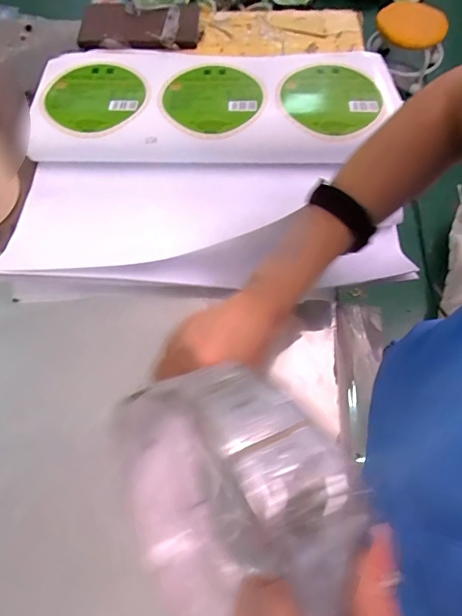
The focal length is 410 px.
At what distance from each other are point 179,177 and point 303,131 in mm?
174

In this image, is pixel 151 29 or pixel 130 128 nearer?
pixel 130 128

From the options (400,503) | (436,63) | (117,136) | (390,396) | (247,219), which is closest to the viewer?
(400,503)

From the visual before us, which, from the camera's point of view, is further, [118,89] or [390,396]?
[118,89]

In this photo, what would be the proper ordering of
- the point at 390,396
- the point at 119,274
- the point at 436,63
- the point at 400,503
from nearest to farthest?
1. the point at 400,503
2. the point at 390,396
3. the point at 119,274
4. the point at 436,63

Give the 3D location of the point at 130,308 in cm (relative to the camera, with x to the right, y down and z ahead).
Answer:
(-12.1, 0.0, 48.9)

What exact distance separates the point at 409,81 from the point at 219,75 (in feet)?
3.745

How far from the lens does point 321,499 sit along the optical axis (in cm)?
17.0

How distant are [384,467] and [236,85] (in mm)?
508

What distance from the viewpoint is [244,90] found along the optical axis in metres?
0.552

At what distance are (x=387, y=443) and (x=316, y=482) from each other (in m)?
0.184

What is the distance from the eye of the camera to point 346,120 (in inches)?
20.81

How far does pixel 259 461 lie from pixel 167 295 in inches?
12.84

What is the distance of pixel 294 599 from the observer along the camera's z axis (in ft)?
0.494

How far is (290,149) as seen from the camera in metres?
0.535

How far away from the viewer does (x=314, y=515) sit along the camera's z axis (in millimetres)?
166

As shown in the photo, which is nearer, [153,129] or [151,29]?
[153,129]

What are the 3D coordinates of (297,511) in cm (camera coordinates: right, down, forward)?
(2.6, 8.2, 16.3)

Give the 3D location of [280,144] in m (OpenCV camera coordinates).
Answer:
(0.065, -0.214, 0.531)

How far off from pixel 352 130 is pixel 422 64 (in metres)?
1.207

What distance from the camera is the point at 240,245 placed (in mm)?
438

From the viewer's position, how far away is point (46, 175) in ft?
1.818

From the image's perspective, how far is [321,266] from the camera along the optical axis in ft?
1.225
